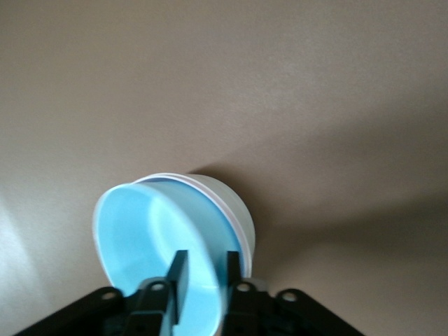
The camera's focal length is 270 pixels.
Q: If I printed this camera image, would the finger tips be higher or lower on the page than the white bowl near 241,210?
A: lower
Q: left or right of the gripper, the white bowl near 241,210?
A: right
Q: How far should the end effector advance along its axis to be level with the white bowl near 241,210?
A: 4.0 cm
